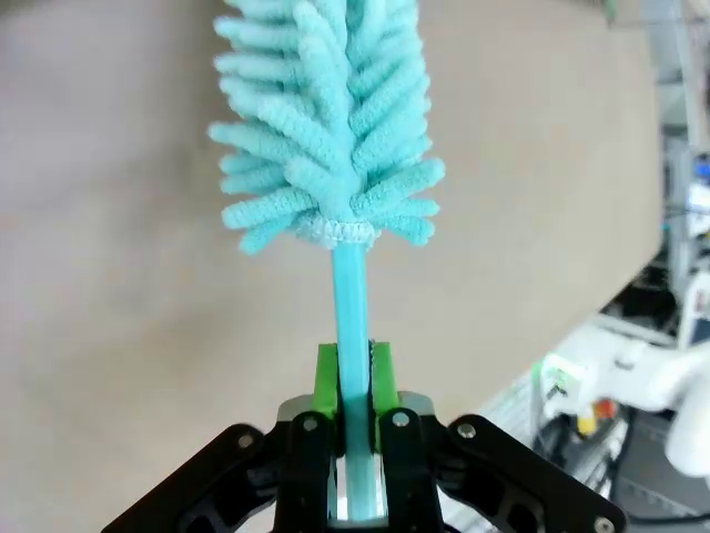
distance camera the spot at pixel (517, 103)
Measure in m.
0.339m.
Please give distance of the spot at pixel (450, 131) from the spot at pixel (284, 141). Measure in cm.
23.3cm.
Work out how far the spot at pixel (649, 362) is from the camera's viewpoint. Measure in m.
0.549m.
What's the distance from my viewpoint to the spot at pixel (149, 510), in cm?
7.5cm.
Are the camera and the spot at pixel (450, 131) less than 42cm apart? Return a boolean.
True
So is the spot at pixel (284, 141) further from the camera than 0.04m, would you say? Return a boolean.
True
